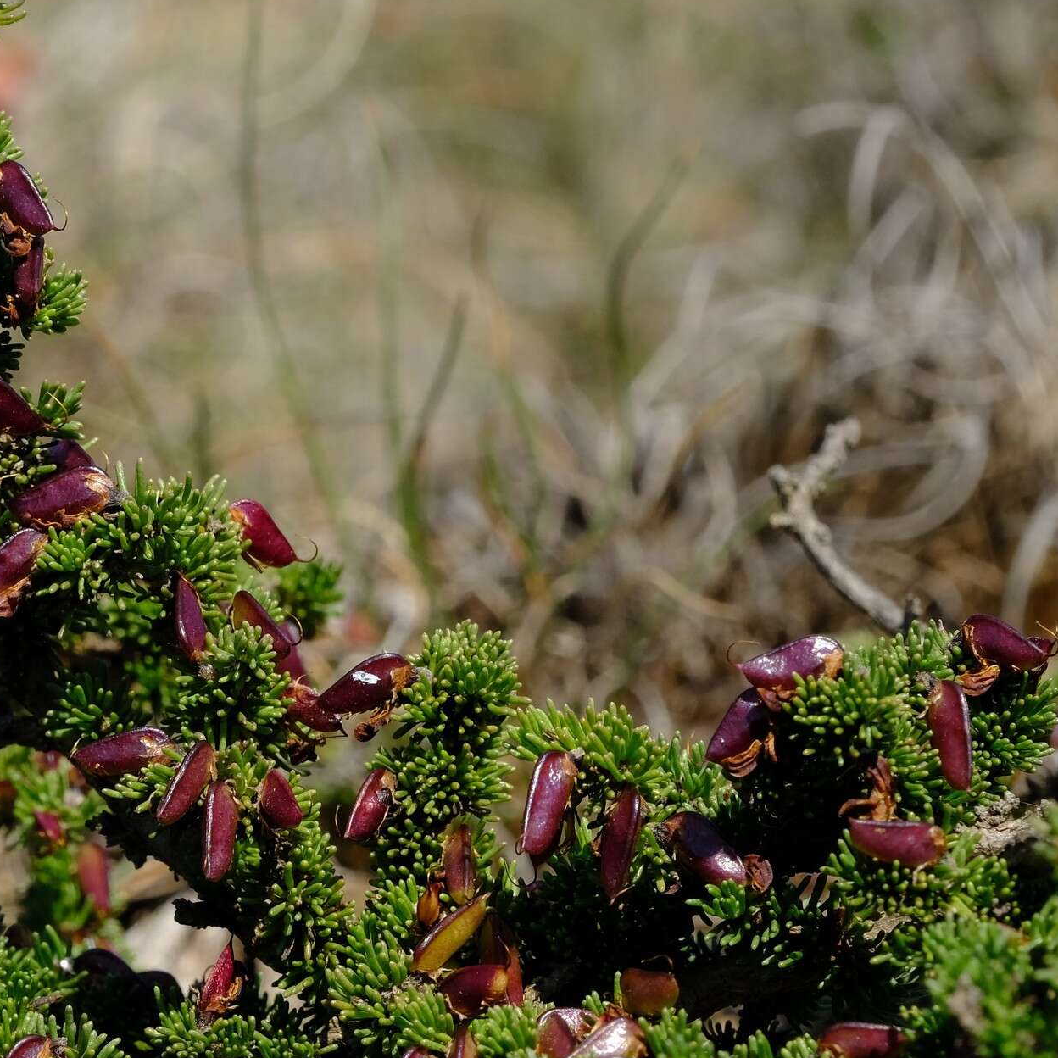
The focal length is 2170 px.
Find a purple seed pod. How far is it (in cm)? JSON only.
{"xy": [950, 732], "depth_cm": 15.2}
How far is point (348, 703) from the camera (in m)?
0.161
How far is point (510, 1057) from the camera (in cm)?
14.8
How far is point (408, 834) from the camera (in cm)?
16.3
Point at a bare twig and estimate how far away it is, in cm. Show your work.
Position in the image: (818, 531)
Endpoints: (804, 462), (882, 631)
Span in the image = √((882 − 804)² + (631 − 462)²) = 186 px
True span ≈ 1.8 cm
Distance = focal length × true span / span in the image = 2170 × 1.8 / 186 = 21.0 cm
